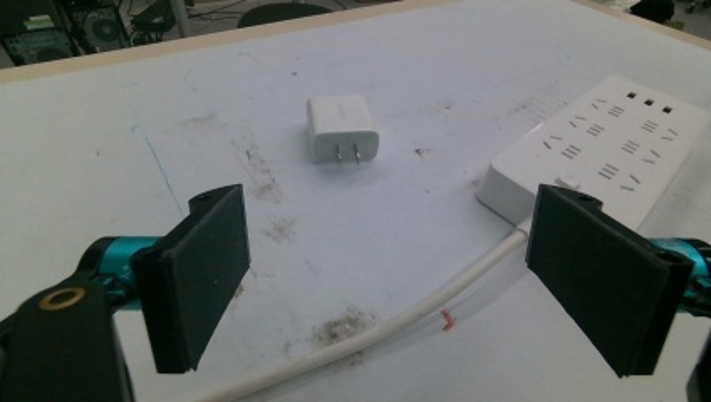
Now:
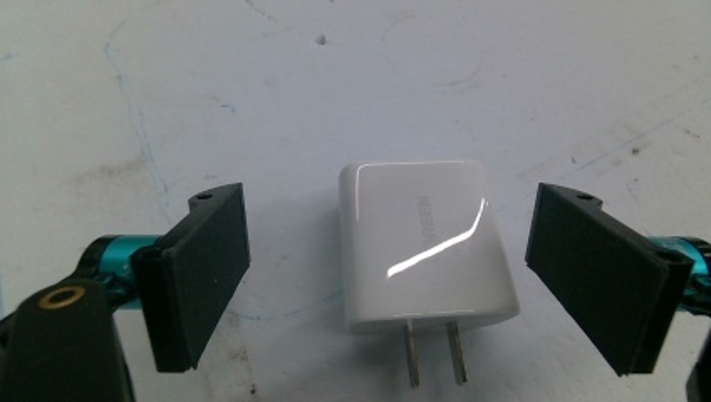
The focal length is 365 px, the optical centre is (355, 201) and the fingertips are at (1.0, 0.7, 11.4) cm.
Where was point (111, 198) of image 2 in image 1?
[199, 128]
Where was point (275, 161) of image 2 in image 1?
[275, 114]
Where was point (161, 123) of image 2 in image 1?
[218, 103]
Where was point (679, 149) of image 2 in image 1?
[469, 107]
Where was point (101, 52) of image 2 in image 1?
[183, 80]
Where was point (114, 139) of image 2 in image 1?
[196, 109]
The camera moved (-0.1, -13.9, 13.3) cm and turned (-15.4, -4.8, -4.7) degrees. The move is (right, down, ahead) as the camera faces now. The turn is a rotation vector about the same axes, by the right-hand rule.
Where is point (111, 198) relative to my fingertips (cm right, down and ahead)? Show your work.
Match in image 1: (199, 128)
Lens distortion: small
Corrected for the turn = (199, 128) rotated by (15.4, 4.8, 4.7) degrees = (232, 9)
Parallax in y = 9 - 198 = -189 px
Pixels from centre = 9 - 201 = -192 px
Depth = (focal length * move down - pixels from centre * move ahead) / parallax = (365 * (-13.9) - (-192) * 13.3) / (-189) = (-5073.5 - (-2553.6)) / (-189) = -2519.9 / (-189) = 13.3 cm
Right of the camera = (x - centre x) * depth / focal length = (111 - 355) * 13.3 / 365 = -8.9 cm
Down from the camera = (y - centre y) * depth / focal length = (198 - 201) * 13.3 / 365 = -0.1 cm
From the fingertips = (right, down, depth) - fingertips = (-8.9, -0.1, 13.3) - (1.0, 0.7, 11.4) = (-9.9, -0.8, 1.9) cm
Between the fingers? no
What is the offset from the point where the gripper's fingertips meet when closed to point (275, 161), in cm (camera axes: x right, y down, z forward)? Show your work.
Match in image 1: (275, 114)
Lens distortion: small
Corrected for the turn = (275, 114) rotated by (15.4, 4.8, 4.7) degrees = (312, -3)
Parallax in y = -3 - 161 = -164 px
Pixels from centre = -3 - 201 = -204 px
Depth = (focal length * move down - pixels from centre * move ahead) / parallax = (365 * (-13.9) - (-204) * 13.3) / (-164) = (-5073.5 - (-2713.2)) / (-164) = -2360.3 / (-164) = 14.4 cm
Right of the camera = (x - centre x) * depth / focal length = (275 - 355) * 14.4 / 365 = -3.2 cm
Down from the camera = (y - centre y) * depth / focal length = (161 - 201) * 14.4 / 365 = -1.6 cm
From the fingertips = (right, down, depth) - fingertips = (-3.2, -1.6, 14.4) - (1.0, 0.7, 11.4) = (-4.2, -2.3, 3.0) cm
Between the fingers? no
